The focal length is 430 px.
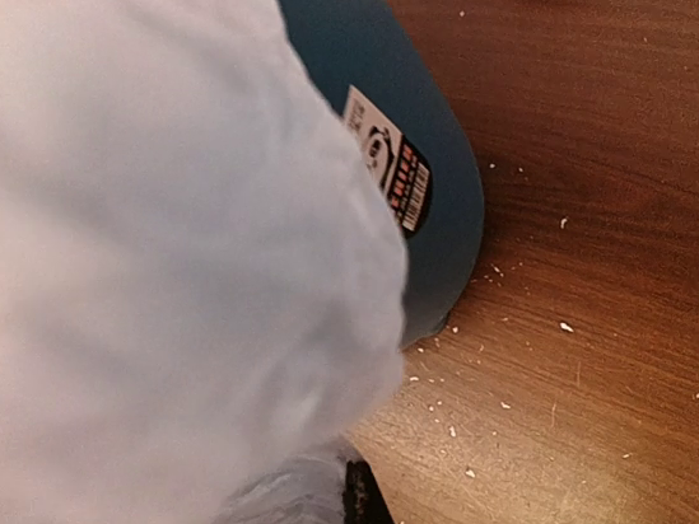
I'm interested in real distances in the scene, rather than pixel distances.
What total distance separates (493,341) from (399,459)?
4.34 inches

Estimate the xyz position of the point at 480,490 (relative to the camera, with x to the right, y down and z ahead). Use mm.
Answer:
(90, 156, 258)

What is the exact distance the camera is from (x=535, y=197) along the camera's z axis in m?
0.275

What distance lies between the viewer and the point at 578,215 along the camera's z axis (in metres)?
0.258

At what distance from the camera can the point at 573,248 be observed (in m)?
0.256

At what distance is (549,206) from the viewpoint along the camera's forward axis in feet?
0.884

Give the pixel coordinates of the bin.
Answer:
(433, 201)

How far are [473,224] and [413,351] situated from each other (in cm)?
11.1

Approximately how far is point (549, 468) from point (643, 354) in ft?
0.308

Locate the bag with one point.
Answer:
(140, 252)

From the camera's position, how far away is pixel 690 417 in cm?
19.6

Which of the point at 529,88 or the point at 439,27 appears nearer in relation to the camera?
the point at 529,88

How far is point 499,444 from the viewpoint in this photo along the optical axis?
25.8 cm

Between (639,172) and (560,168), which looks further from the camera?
(560,168)

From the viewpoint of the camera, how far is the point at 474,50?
0.316 m

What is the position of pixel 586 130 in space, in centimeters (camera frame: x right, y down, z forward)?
(16.6, -9.0, 26.1)

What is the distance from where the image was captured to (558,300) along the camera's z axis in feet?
0.841

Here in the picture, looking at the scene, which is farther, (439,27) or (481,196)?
(439,27)

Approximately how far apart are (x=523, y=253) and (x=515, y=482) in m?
0.154
